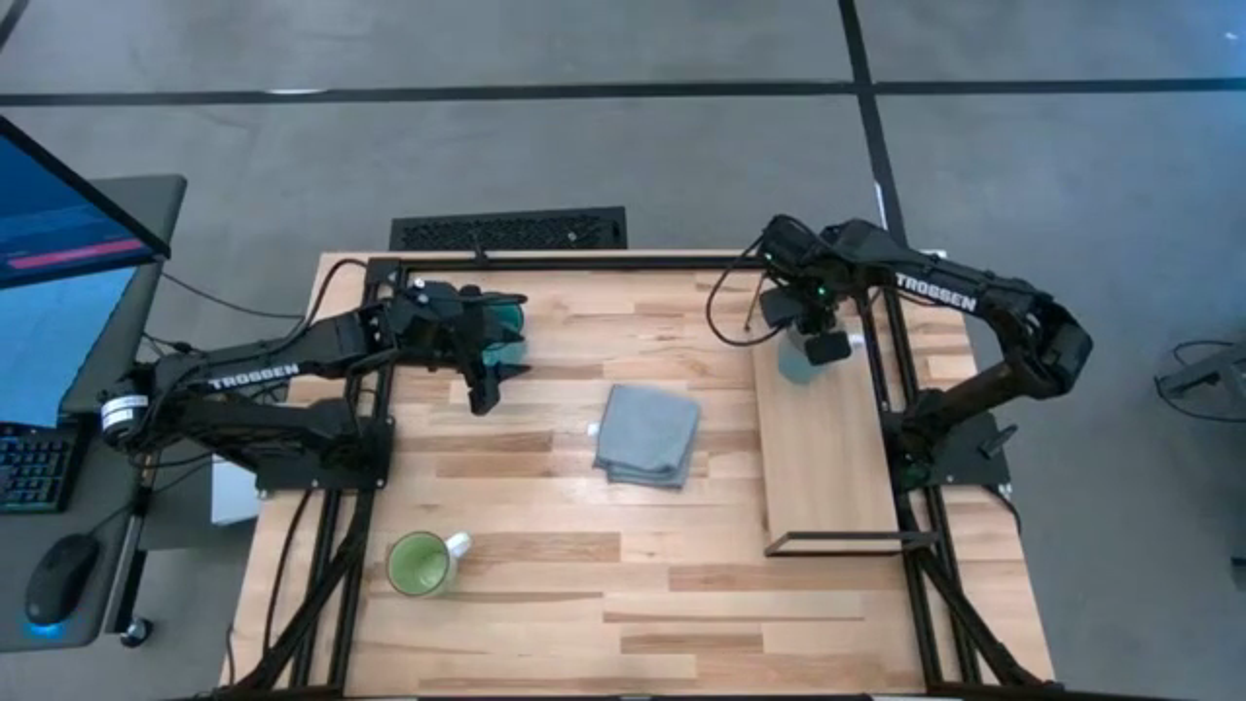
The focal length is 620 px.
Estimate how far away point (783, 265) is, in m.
0.838
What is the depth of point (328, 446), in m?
0.901
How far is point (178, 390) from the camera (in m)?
0.673
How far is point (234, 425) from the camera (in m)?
0.788
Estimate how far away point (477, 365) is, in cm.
85.9
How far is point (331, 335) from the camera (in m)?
0.740
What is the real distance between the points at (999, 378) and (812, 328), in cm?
25.5
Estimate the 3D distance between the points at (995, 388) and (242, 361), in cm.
89.2
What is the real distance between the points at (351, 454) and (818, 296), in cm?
72.1
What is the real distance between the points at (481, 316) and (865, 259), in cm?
47.9
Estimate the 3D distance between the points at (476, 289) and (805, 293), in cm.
46.7
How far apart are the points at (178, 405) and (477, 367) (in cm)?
34.4
